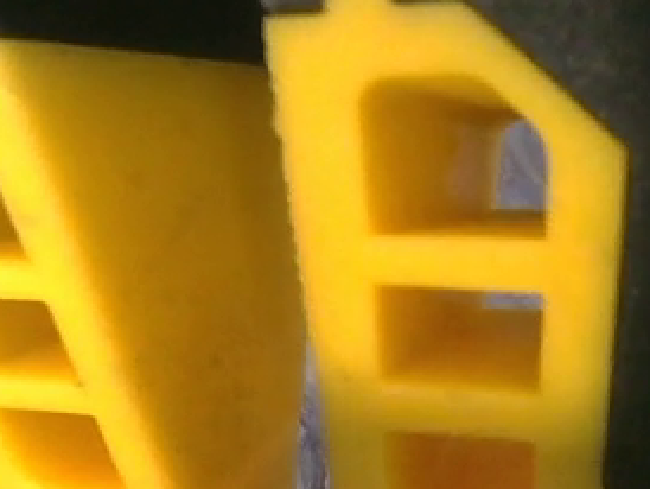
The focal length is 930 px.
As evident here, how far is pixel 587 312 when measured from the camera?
0.051 m

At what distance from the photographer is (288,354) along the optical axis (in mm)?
96

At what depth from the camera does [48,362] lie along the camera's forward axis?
7.3cm

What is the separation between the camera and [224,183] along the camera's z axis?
0.272 ft

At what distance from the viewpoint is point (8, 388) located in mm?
72

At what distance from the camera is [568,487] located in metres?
0.059

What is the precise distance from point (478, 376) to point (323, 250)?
13 millimetres

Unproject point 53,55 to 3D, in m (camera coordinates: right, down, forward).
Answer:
(-0.017, -0.012, 0.061)

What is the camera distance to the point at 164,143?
73 millimetres

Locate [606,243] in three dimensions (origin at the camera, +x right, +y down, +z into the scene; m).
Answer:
(0.015, 0.000, 0.049)

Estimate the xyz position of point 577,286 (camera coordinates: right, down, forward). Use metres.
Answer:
(0.014, 0.002, 0.051)

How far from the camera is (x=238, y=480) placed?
0.085 metres

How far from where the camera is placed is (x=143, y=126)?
0.071m

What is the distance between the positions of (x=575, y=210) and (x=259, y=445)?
0.165 feet
